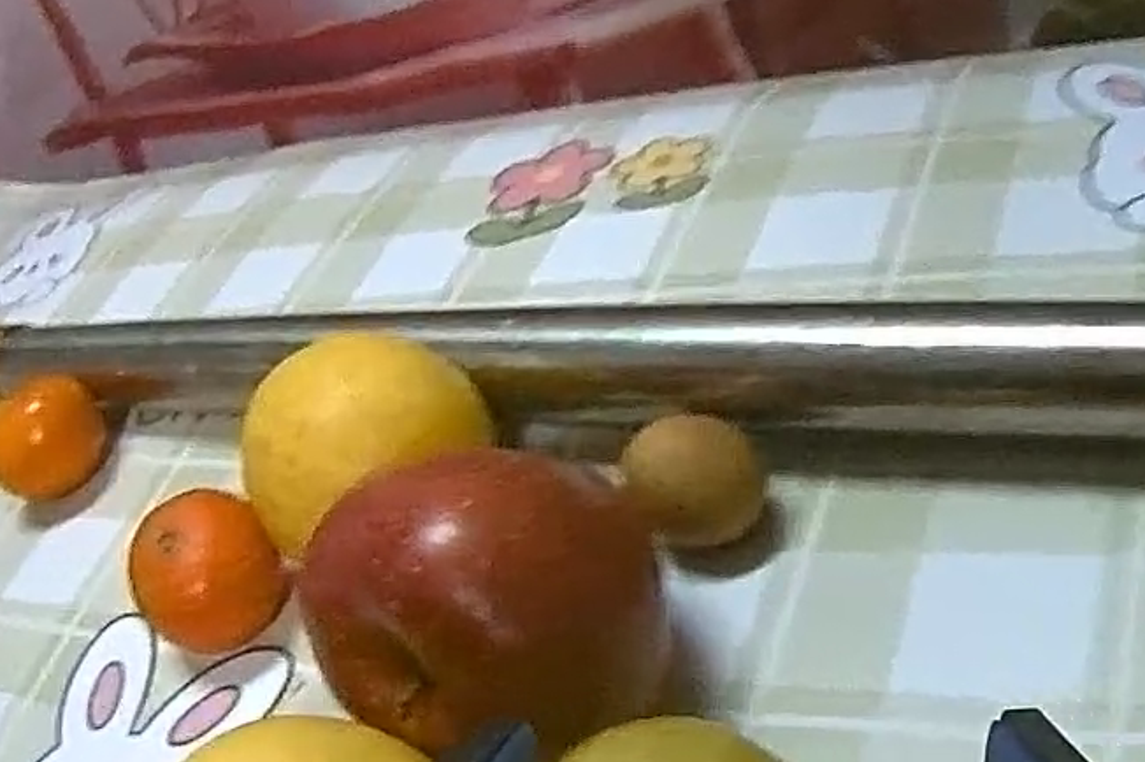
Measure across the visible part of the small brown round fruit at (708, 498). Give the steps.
True span ~ 2.9 cm
Edges: (657, 418), (738, 544)
Span in the image = sqrt((738 - 657)**2 + (544 - 418)**2) = 150 px
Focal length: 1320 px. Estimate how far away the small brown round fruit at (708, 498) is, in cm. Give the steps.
Distance from the camera = focal length * true span / span in the image = 1320 * 2.9 / 150 = 25.5 cm
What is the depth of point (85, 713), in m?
0.285
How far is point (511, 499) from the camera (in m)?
0.210
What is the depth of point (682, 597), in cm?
25.8
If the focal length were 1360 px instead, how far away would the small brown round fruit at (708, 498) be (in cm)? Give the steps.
Distance from the camera = focal length * true span / span in the image = 1360 * 2.9 / 150 = 26.3 cm
